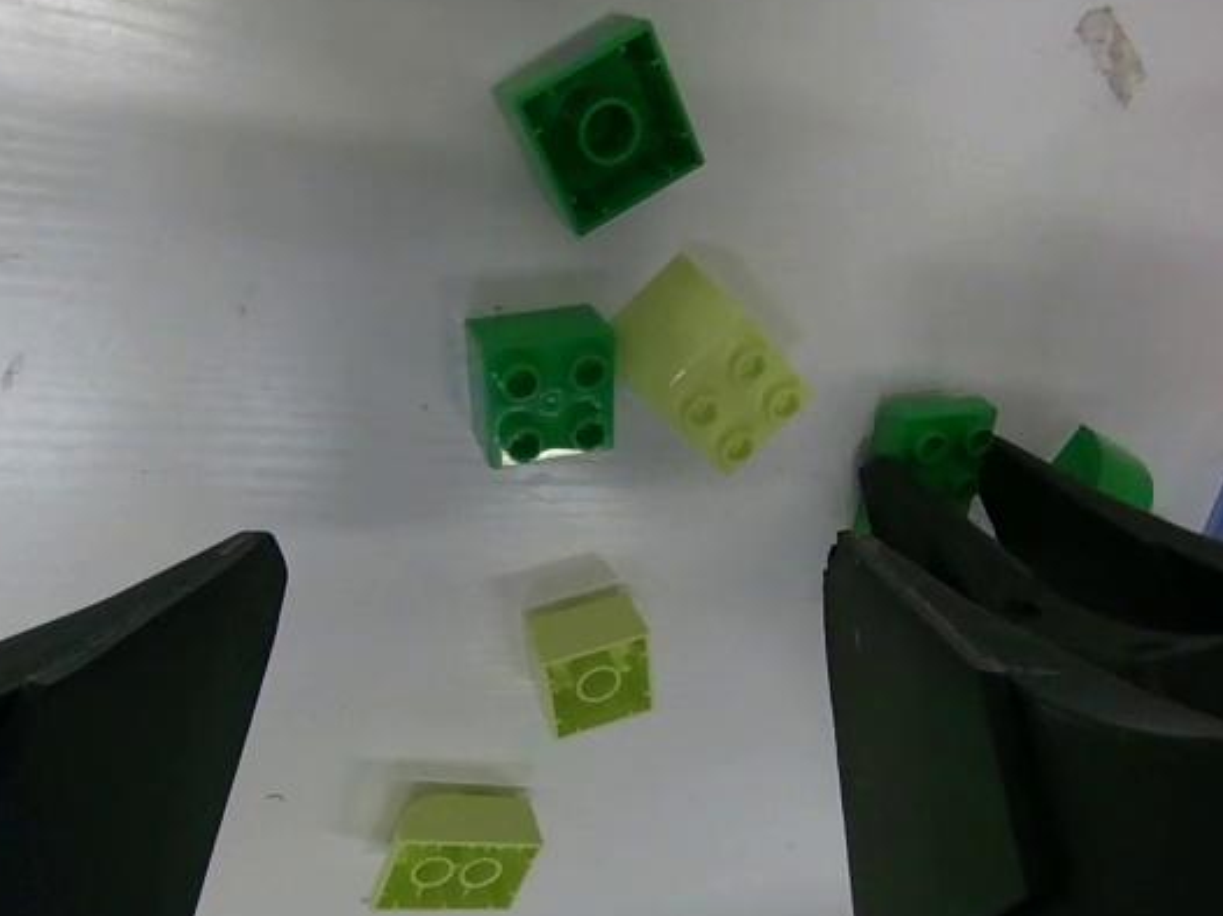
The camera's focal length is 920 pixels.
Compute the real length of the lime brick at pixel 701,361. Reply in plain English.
Roughly 50 millimeters at its longest.
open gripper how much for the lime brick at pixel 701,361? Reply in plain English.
It measures about 30 millimeters.
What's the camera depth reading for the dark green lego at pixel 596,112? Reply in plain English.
Maybe 188 millimeters.
